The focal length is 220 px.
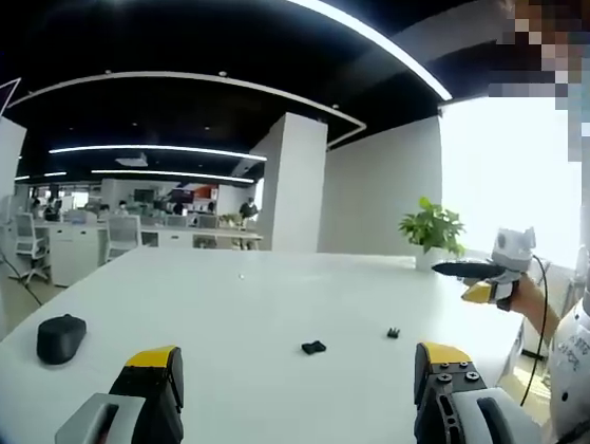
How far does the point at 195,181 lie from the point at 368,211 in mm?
4438

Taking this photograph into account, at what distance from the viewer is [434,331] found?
0.312m

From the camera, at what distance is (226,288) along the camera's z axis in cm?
49.6

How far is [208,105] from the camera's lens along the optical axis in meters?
3.231

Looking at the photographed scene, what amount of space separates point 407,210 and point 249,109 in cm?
296.8

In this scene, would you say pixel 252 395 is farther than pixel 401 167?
No

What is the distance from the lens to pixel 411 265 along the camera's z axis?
1142mm

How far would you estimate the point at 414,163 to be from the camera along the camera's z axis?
2.753 m

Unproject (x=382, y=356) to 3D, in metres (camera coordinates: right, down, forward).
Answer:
(0.119, 0.176, 0.243)

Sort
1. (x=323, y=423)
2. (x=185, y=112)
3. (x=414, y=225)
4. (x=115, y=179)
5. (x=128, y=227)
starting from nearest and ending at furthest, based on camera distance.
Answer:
(x=323, y=423)
(x=414, y=225)
(x=128, y=227)
(x=185, y=112)
(x=115, y=179)

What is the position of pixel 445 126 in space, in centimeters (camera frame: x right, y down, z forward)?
(193.3, -129.4, 222.8)

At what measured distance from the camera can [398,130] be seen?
9.916ft

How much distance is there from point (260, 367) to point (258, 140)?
4.873m

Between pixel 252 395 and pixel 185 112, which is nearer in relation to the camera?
pixel 252 395

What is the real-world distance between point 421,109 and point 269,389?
11.271 ft

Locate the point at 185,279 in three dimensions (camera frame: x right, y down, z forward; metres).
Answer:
(-0.282, 0.142, 0.512)

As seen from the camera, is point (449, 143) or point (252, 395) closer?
point (252, 395)

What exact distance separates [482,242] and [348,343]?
2428 mm

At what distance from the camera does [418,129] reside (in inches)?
104.67

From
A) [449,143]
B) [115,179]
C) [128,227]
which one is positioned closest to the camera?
[128,227]

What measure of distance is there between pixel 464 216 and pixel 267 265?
237.7 cm

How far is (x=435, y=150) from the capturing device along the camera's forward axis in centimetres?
241.1

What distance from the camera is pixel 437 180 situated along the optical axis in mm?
2393
